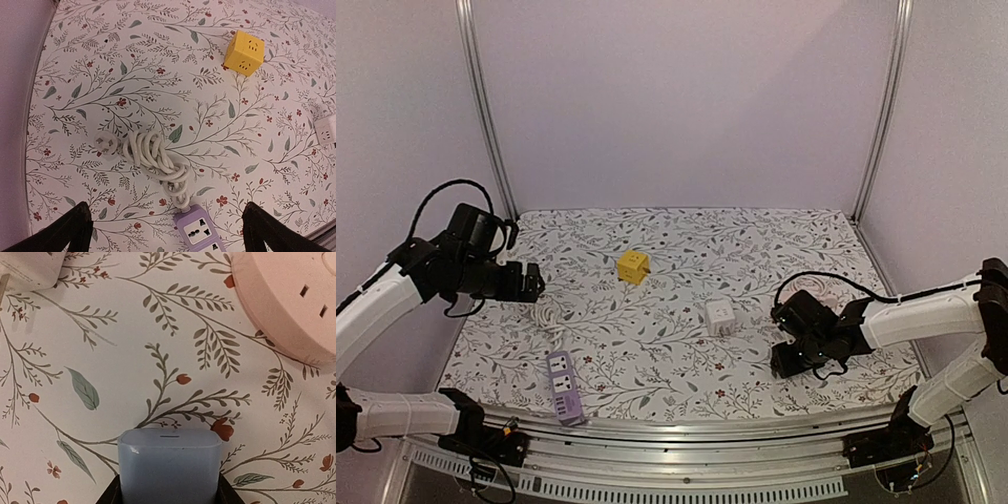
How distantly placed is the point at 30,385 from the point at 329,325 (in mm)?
159

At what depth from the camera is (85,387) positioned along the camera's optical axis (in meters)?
0.098

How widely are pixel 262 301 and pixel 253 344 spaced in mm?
25

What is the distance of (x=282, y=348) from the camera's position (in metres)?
0.092

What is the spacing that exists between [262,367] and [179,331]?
0.151 feet

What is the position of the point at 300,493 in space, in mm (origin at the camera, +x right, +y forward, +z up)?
(85, 92, -73)

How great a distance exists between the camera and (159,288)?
0.098 meters

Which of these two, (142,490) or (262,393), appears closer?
(142,490)

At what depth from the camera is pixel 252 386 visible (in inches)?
3.74

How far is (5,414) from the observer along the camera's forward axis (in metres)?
0.099

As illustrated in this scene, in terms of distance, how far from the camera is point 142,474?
73mm

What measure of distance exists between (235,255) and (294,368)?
0.228 feet

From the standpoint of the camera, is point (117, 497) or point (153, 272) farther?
point (153, 272)

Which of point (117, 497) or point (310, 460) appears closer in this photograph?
point (117, 497)

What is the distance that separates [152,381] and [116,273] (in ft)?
0.210

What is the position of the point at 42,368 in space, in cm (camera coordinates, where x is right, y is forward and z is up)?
(-7.2, 9.9, 0.6)

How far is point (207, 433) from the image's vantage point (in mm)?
88

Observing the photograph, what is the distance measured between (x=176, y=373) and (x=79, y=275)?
8.2 centimetres

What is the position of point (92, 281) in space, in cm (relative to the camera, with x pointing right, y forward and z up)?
(-4.3, 9.9, 5.5)

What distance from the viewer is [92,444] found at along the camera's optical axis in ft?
0.318

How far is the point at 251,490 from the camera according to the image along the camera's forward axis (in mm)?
94
